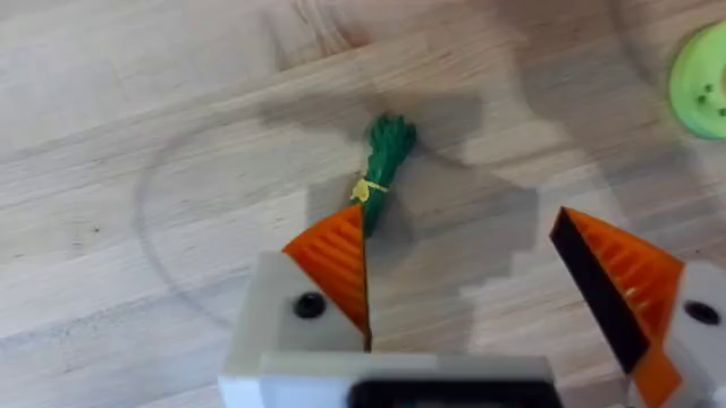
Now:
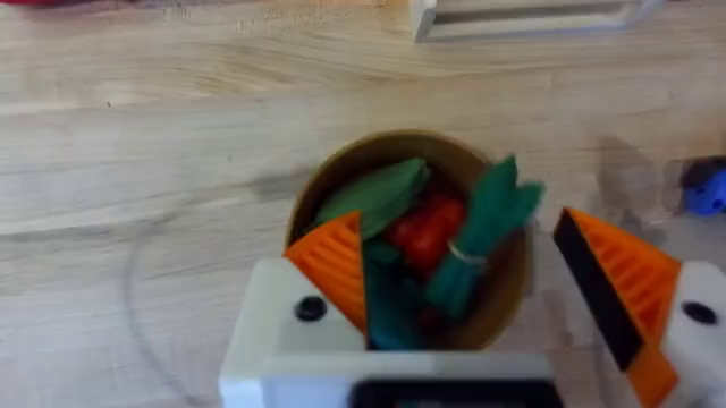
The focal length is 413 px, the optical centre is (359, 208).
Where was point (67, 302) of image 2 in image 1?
[54, 19]
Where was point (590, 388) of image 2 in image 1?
[604, 20]
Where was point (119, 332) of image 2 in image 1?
[115, 42]
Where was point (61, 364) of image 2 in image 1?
[69, 83]
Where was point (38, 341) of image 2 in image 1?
[39, 65]
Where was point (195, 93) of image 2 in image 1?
out of view
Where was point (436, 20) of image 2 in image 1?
out of view
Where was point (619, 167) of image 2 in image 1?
out of view
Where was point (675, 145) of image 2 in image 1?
out of view
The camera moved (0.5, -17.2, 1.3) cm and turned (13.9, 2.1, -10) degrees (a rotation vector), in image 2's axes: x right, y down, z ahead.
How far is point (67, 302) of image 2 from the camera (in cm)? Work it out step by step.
Match in image 1: (54, 19)
Lens distortion: small
Corrected for the turn = (54, 19) rotated by (-13.9, -2.1, 10) degrees = (86, 80)
Parallax in y = 80 − 302 = -222 px
Pixels from centre = 80 − 208 = -128 px
Depth = (focal length × move down − pixels from centre × move ahead) ÷ parallax = (413 × (-17.2) − (-128) × 1.3) ÷ (-222) = (-7103.6 − (-166.4)) ÷ (-222) = -6937.2 ÷ (-222) = 31.2 cm
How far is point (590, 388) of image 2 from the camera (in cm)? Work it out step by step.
Match in image 1: (604, 20)
Lens distortion: small
Corrected for the turn = (604, 20) rotated by (-13.9, -2.1, 10) degrees = (588, 172)
Parallax in y = 172 − 388 = -216 px
Pixels from centre = 172 − 208 = -36 px
Depth = (focal length × move down − pixels from centre × move ahead) ÷ parallax = (413 × (-17.2) − (-36) × 1.3) ÷ (-216) = (-7103.6 − (-46.8)) ÷ (-216) = -7056.8 ÷ (-216) = 32.7 cm
